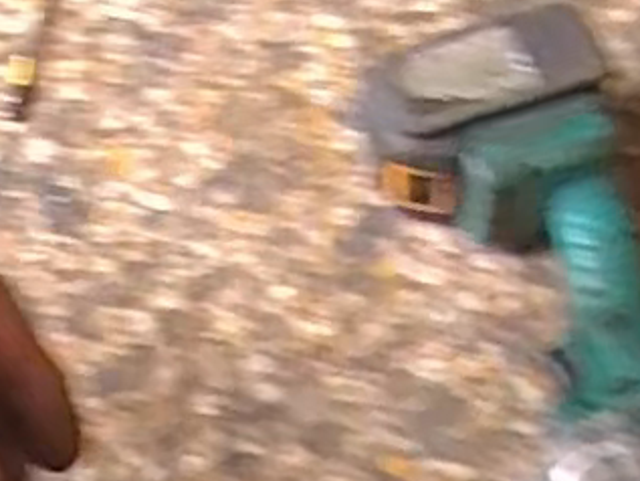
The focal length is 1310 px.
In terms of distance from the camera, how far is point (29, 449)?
31.3cm

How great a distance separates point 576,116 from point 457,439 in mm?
156

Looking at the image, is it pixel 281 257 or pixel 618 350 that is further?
pixel 281 257

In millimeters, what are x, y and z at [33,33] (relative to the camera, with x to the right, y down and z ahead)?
(-157, -114, 719)

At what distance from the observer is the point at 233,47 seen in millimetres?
710

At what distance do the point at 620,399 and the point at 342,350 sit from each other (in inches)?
5.34

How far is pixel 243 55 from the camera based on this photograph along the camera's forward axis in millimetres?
709

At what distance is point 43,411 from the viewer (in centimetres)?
31.3

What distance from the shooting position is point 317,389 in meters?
0.59

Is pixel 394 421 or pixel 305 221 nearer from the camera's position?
pixel 394 421

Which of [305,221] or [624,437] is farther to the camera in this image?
[305,221]

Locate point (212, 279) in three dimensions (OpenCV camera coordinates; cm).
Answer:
(-5.1, 1.9, 62.7)

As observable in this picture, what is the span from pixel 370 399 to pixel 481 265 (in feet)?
0.29

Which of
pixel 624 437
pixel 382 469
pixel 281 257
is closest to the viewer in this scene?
pixel 624 437

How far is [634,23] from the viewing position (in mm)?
708

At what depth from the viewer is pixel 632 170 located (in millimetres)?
659

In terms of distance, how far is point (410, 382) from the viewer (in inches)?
23.36

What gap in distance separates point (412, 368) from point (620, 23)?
0.802 ft

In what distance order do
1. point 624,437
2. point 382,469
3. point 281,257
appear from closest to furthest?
1. point 624,437
2. point 382,469
3. point 281,257

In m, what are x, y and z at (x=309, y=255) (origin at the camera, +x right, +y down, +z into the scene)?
(-0.005, 0.007, 0.634)

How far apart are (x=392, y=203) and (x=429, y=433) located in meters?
0.12

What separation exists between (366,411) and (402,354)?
3.2cm

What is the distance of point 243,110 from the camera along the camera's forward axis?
2.248 ft
